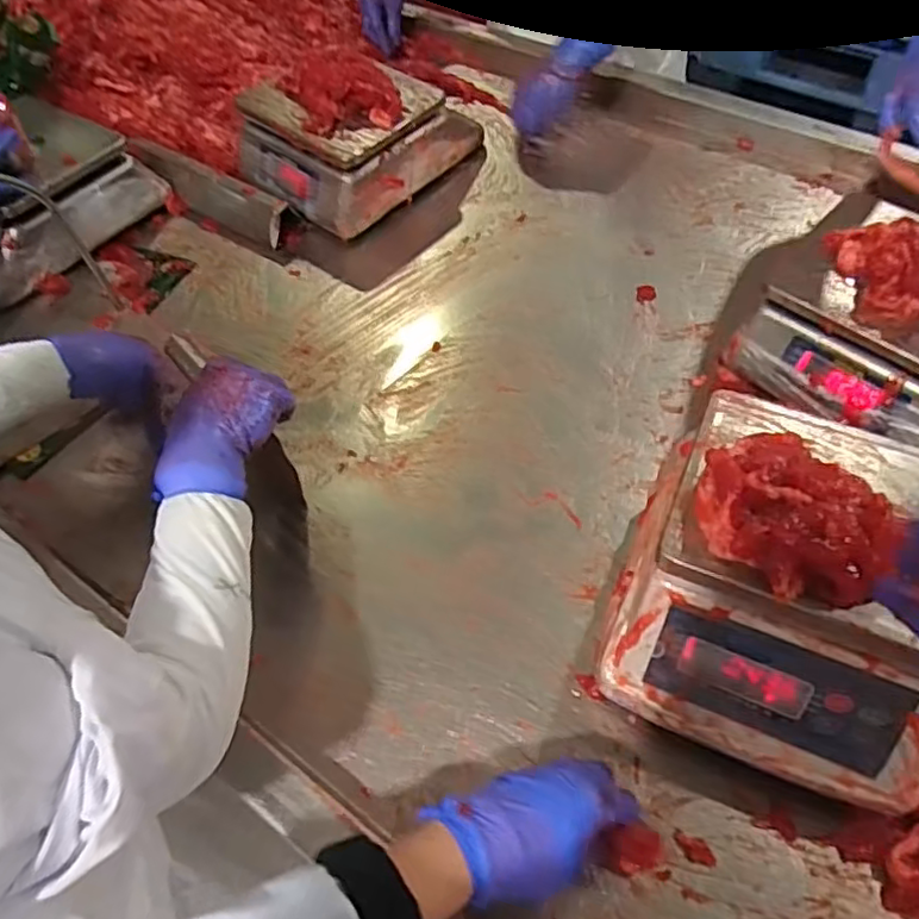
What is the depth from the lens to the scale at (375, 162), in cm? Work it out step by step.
Edges: (239, 145), (482, 145)
True size parallel to the image plane ≈ 32.4 cm
Apparent size = 482 - 239 = 243 px
Focal length ≈ 730 px
Distance = focal length × true size / apparent size = 730 × 32.4 / 243 = 97.3 cm
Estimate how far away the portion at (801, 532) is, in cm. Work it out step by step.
Edges: (704, 457), (886, 576)
True size parallel to the image plane ≈ 14.4 cm
Apparent size = √((886 - 704)² + (576 - 457)²) = 217 px
Distance = focal length × true size / apparent size = 730 × 14.4 / 217 = 48.4 cm
